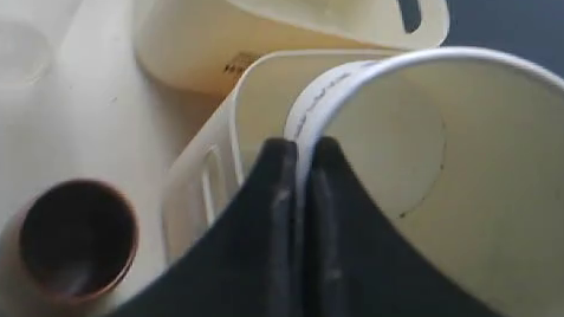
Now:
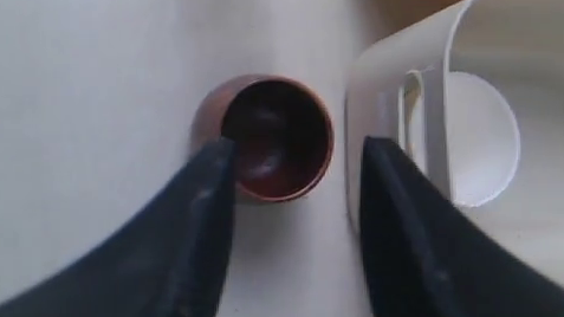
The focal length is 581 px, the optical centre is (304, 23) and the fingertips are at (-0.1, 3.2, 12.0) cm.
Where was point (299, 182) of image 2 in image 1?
[109, 280]
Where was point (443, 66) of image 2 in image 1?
[230, 131]
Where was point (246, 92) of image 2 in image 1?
[42, 204]
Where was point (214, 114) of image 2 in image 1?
[10, 241]
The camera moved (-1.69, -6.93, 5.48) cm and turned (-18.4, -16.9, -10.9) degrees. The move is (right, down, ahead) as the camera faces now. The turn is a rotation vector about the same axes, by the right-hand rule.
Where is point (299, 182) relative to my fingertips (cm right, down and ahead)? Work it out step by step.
Same point in image 1: (109, 280)
Lens distortion: small
With the camera's turn undone = (109, 280) rotated by (18.4, 16.9, 10.9) degrees = (272, 50)
Shift in y = 50 − 182 = -132 px
Pixels from centre = 50 − 23 = 27 px
Depth = (focal length × move down − pixels from centre × move ahead) ÷ shift = (581 × (-6.93) − 27 × 5.48) ÷ (-132) = (-4026.33 − 147.96) ÷ (-132) = -4174.29 ÷ (-132) = 31.6 cm
Right of the camera = (x − centre x) × depth ÷ focal length = (299 − 304) × 31.6 ÷ 581 = -0.3 cm
Down from the camera = (y − centre y) × depth ÷ focal length = (182 − 23) × 31.6 ÷ 581 = 8.6 cm
Offset = (right, down, depth) − fingertips = (-0.3, 8.6, 31.6) − (-0.1, 3.2, 12.0) = (-0.2, 5.4, 19.6) cm
Would closing now pinch that exact spot? no
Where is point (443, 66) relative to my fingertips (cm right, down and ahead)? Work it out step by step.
Same point in image 1: (230, 131)
Lens distortion: small
With the camera's turn undone = (230, 131) rotated by (18.4, 16.9, 10.9) degrees = (402, -57)
Shift in y = -57 − 66 = -123 px
Pixels from centre = -57 − 23 = -80 px
Depth = (focal length × move down − pixels from centre × move ahead) ÷ shift = (581 × (-6.93) − (-80) × 5.48) ÷ (-123) = (-4026.33 − (-438.4)) ÷ (-123) = -3587.93 ÷ (-123) = 29.2 cm
Right of the camera = (x − centre x) × depth ÷ focal length = (443 − 304) × 29.2 ÷ 581 = 7.0 cm
Down from the camera = (y − centre y) × depth ÷ focal length = (66 − 23) × 29.2 ÷ 581 = 2.2 cm
Offset = (right, down, depth) − fingertips = (7.0, 2.2, 29.2) − (-0.1, 3.2, 12.0) = (7.1, -1.0, 17.2) cm
Would closing now pinch that exact spot? no
